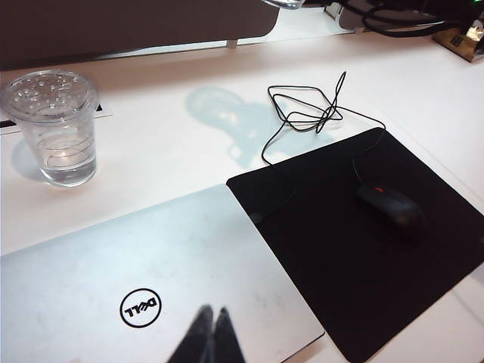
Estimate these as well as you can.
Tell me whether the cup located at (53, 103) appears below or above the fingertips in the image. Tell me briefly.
The cup located at (53, 103) appears above the fingertips in the image.
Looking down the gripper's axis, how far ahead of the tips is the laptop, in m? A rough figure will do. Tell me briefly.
About 0.19 metres.
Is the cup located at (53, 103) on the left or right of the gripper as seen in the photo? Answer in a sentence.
It's left for the cup located at (53, 103).
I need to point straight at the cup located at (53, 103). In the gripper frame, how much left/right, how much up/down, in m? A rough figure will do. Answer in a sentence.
Move 0.20 metres to the left and 0.03 metres down.
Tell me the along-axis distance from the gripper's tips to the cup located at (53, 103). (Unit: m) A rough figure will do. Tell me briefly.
Estimated 0.30 metres.
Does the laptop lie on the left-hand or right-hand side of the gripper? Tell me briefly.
From what I can see, left.
